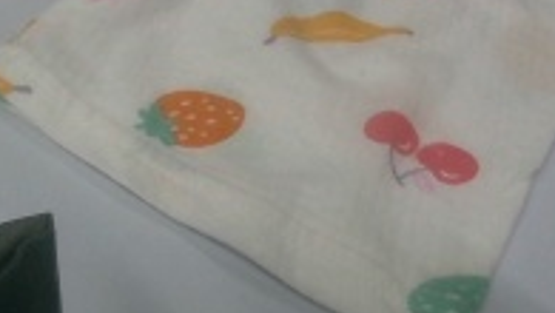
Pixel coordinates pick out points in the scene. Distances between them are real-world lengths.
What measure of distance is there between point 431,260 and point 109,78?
10.9 centimetres

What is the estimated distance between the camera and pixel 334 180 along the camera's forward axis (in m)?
0.167

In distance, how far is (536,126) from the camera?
0.598 ft

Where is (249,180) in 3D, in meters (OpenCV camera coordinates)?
(-0.008, 0.007, 0.166)

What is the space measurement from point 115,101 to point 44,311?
0.111m

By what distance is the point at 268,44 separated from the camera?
202 mm

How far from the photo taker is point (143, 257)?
15.0 cm

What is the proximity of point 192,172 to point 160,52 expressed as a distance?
50mm

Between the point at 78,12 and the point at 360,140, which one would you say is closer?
the point at 360,140

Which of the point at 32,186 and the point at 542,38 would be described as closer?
the point at 32,186

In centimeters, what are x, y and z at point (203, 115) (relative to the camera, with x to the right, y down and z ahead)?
(-2.2, -1.2, 18.1)

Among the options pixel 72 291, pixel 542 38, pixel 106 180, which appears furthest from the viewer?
pixel 542 38

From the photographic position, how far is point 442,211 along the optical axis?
162 millimetres

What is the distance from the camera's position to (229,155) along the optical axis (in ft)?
0.563

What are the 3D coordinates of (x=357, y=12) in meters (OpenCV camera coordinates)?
(0.026, -0.048, 0.213)

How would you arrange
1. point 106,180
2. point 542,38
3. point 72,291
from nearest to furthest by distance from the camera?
point 72,291 → point 106,180 → point 542,38

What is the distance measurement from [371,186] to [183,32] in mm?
83

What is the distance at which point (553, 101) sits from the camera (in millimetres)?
190

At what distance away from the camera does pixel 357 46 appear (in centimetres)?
20.2

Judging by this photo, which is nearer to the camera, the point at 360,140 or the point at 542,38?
the point at 360,140

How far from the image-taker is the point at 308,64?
196mm

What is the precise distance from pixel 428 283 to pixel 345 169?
39 mm

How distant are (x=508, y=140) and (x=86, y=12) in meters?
0.140
